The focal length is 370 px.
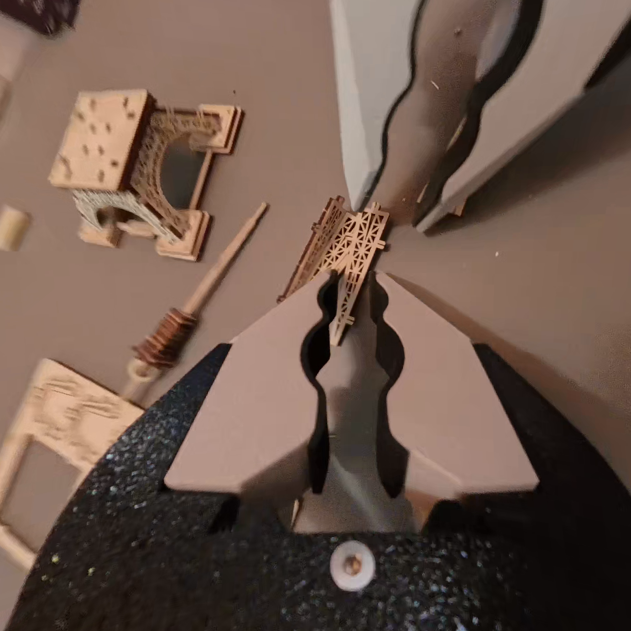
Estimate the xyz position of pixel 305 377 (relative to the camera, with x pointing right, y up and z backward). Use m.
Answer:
(-0.002, -0.014, -0.087)

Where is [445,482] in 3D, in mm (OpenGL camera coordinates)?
(23, -30, -63)

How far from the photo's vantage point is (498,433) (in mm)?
70

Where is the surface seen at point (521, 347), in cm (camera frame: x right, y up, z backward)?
(7.4, -1.2, -12.5)

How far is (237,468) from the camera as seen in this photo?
68 millimetres

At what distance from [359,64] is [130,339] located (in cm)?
16.7

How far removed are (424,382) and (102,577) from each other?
0.065 m

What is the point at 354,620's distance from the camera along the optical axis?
4.5 cm

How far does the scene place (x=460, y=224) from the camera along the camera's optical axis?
0.141m

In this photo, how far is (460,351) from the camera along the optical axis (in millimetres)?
90

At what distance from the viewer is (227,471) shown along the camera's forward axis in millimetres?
68

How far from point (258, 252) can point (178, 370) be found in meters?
0.068

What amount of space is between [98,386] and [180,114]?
14.0 centimetres

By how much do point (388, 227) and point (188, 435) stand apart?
4.47 inches

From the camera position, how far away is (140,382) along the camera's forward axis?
190 millimetres

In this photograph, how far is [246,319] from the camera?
17.4cm

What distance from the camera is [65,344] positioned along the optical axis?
0.218 meters
